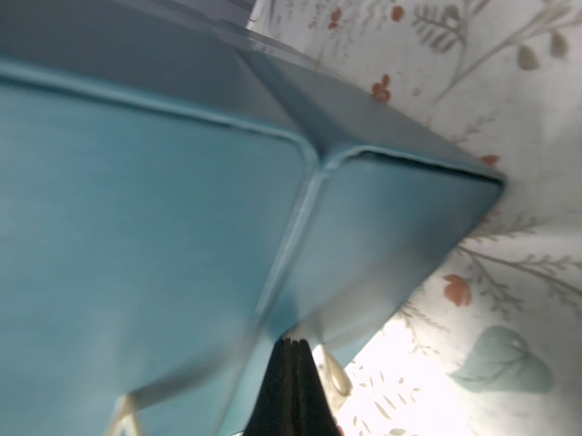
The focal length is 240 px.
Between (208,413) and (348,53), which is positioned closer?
(208,413)

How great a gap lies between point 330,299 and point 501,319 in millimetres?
59

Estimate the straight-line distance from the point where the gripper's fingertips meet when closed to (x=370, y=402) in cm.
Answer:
7.4

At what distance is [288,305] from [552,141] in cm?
9.3

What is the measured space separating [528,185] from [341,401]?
97mm

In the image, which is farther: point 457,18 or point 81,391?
point 457,18

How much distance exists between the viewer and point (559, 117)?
0.071 meters

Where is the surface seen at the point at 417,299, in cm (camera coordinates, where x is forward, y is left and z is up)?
(11.2, -5.8, -3.5)

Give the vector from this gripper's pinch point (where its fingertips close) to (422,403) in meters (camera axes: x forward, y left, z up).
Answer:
(0.013, -0.057, -0.028)

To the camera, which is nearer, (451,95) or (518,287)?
(518,287)

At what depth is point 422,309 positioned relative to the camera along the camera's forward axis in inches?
4.32

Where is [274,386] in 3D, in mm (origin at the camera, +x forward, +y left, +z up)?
(70, 5, -44)

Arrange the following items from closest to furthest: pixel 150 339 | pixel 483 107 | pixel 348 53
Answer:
1. pixel 150 339
2. pixel 483 107
3. pixel 348 53

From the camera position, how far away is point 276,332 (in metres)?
0.085

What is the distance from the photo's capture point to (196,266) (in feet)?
0.173

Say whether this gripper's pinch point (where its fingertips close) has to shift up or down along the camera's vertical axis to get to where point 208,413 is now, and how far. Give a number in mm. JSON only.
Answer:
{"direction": "down", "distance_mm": 31}

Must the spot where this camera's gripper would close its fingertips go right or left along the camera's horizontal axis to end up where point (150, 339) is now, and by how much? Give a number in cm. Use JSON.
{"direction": "left", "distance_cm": 3.8}

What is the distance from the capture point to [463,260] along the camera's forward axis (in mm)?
95

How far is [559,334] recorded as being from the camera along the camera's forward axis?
0.071 meters

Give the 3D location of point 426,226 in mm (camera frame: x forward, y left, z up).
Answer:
(76, -43, -2)

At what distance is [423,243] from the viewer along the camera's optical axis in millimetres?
82

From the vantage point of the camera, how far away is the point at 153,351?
0.067m

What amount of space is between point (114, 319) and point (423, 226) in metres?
0.085

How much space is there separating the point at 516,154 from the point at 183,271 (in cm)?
10.7

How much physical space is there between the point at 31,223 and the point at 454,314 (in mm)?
125

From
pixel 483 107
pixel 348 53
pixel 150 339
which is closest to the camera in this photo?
pixel 150 339

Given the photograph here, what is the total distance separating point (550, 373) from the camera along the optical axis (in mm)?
72
